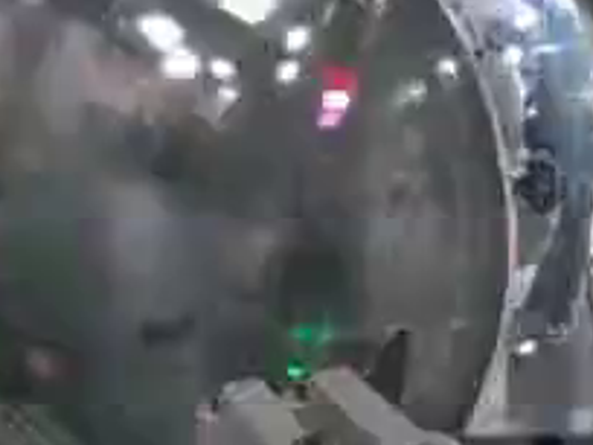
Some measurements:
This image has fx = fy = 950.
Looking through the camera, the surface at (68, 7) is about 59.1 centimeters away.
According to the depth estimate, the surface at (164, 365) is 60.9 centimeters from the camera.
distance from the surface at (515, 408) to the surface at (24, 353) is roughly 30.3 centimeters
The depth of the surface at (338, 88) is 54.5 centimeters.
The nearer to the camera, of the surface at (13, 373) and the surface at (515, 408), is the surface at (515, 408).
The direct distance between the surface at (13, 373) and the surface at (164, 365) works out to 9.8 centimeters.
